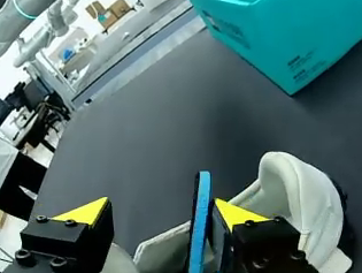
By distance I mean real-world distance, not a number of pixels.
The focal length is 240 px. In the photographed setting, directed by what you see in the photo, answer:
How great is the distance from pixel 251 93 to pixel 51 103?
228.3 cm

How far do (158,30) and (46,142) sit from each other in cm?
128.8

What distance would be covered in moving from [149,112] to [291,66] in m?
0.334

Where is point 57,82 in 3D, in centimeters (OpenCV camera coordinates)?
(-108.2, -46.1, 189.7)

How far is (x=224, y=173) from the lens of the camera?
29.3 centimetres

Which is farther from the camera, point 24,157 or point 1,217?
point 1,217

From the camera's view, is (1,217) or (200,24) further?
(1,217)

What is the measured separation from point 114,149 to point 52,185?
25.3cm

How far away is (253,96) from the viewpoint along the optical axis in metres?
0.353

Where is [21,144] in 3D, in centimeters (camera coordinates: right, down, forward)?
(-124.5, 9.3, 160.3)

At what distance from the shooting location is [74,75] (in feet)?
8.599

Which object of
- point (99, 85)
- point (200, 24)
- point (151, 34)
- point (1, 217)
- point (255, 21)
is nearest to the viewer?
point (255, 21)

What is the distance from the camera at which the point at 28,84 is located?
189.8cm

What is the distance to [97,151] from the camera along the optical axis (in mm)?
560

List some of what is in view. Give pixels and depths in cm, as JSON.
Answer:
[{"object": "sneaker", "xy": [293, 198], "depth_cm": 11.2}, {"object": "thin blue insole", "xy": [200, 234], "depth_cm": 11.3}]

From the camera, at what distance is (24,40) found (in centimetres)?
148.6

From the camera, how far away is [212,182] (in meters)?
0.295

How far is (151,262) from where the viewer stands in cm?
15.8
